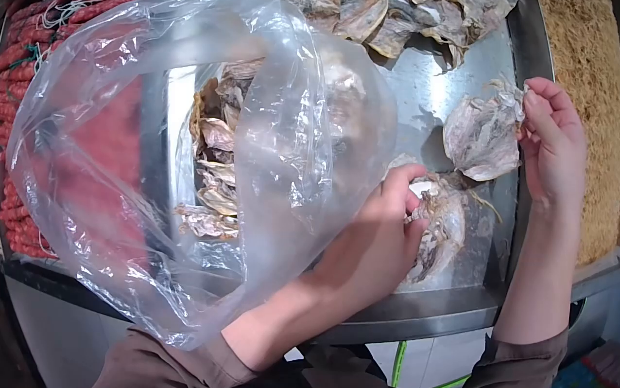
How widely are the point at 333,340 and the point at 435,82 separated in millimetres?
317

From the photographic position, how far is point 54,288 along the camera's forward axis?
1.020 ft

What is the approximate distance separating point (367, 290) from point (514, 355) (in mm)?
223

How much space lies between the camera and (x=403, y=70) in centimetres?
31.5

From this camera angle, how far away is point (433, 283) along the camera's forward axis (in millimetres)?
348

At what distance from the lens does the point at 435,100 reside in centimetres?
31.7

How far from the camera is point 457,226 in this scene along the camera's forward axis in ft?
1.054

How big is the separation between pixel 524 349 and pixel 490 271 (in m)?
0.133

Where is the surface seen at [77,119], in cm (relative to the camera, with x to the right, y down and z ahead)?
(-14.1, -4.4, 13.7)

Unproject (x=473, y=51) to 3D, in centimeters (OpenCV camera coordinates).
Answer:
(20.9, -17.4, 30.4)

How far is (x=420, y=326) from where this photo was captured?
294 millimetres

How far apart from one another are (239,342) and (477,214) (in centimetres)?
31.0

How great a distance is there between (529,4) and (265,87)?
0.428 m

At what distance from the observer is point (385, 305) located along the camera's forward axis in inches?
13.62

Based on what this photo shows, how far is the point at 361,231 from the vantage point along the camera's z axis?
239 mm

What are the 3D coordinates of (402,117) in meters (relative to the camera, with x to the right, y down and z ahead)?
(0.107, -0.086, 0.322)

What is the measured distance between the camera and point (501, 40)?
30.1 centimetres
